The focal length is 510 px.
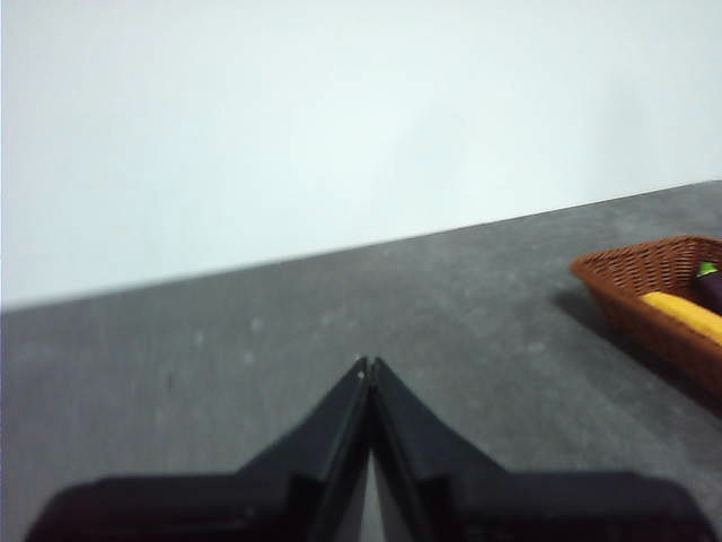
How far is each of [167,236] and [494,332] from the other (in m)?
0.447

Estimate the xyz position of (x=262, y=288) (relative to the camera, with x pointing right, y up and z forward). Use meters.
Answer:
(-0.144, -0.023, 0.687)

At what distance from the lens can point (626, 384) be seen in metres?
0.455

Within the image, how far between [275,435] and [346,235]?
0.412m

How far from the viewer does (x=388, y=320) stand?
590 millimetres

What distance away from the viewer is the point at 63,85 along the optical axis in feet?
1.946

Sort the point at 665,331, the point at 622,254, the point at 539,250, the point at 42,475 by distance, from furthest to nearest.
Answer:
the point at 539,250 > the point at 622,254 > the point at 665,331 > the point at 42,475

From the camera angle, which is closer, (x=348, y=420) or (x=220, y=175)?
(x=348, y=420)

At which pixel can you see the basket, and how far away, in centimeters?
(626, 302), 47.3 centimeters

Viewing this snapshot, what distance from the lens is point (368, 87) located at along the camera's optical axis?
0.714m

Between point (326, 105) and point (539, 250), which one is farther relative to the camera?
point (539, 250)

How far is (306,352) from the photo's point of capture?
0.537 m

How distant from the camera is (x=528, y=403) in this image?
43.9 centimetres

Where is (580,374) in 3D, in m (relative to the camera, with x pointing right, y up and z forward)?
(0.194, -0.095, 0.474)

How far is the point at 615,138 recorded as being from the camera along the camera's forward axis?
893 millimetres

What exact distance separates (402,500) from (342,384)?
0.111ft

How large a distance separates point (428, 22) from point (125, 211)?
0.479 meters

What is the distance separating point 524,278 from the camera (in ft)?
2.182
